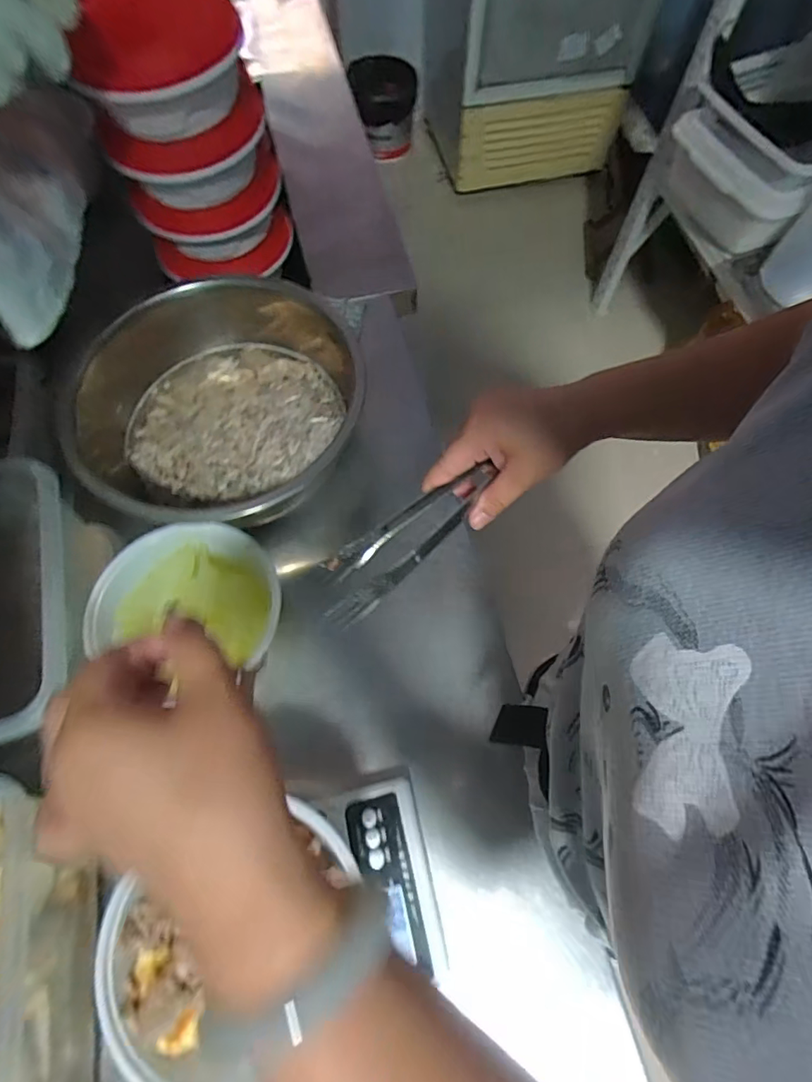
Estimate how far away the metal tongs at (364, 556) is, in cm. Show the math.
Opposite edges: (324, 611), (493, 467)
Real span: about 16.5 cm
Span in the image = sqrt((493 - 324)^2 + (611 - 467)^2) = 222 px
Focal length: about 510 px
Depth = focal length * real span / span in the image = 510 * 16.5 / 222 = 37.9 cm
